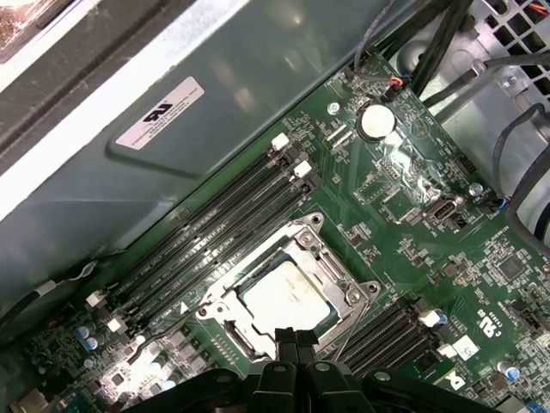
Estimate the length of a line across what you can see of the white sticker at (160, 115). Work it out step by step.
Physical size ~ 3.0 cm
Opposite edges: (126, 146), (197, 83)
Size in the image = sqrt((197 - 126)**2 + (146 - 83)**2) = 95 px
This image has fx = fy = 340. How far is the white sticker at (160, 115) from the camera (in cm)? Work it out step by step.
Depth = focal length * physical size / size in the image = 340 * 3.0 / 95 = 10.7 cm
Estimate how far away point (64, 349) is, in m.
0.225
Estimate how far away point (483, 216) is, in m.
0.209
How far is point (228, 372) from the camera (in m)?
0.107
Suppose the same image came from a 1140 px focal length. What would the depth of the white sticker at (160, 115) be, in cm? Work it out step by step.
Depth = focal length * physical size / size in the image = 1140 * 3.0 / 95 = 36.0 cm
